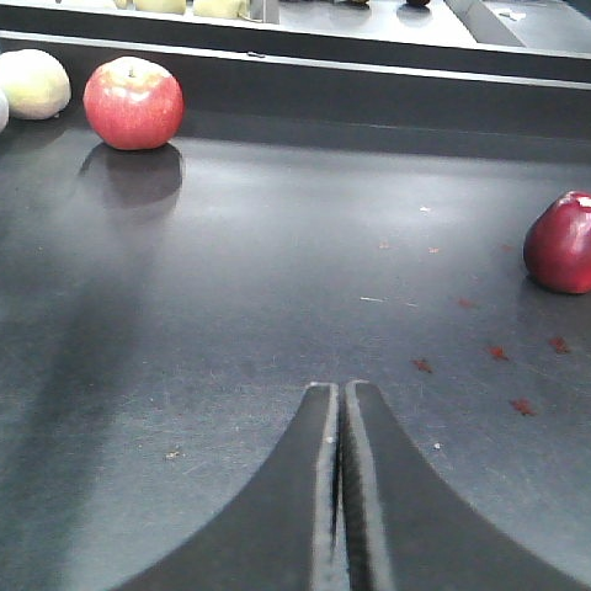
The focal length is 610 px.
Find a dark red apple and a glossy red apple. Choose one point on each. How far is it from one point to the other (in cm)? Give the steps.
Dark red apple: at (574, 240), depth ≈ 50.7 cm
Glossy red apple: at (133, 99), depth ≈ 63.1 cm
Offset across the image ≈ 43.5 cm
Depth offset = 63.1 - 50.7 = 12.4 cm
Total distance = sqrt(offset across the image^2 + depth offset^2) = sqrt(43.5^2 + 12.4^2) = 45.2 cm
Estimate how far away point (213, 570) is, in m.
0.060
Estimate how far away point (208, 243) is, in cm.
55.7
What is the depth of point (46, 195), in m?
0.590
